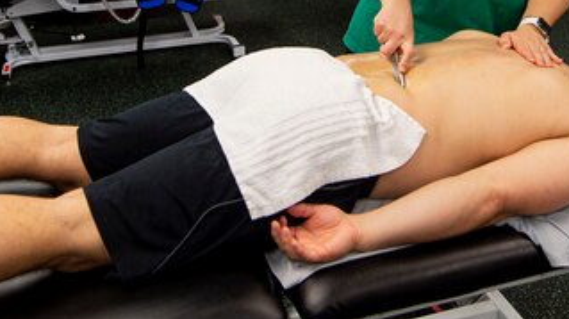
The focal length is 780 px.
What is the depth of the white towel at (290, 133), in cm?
125.6
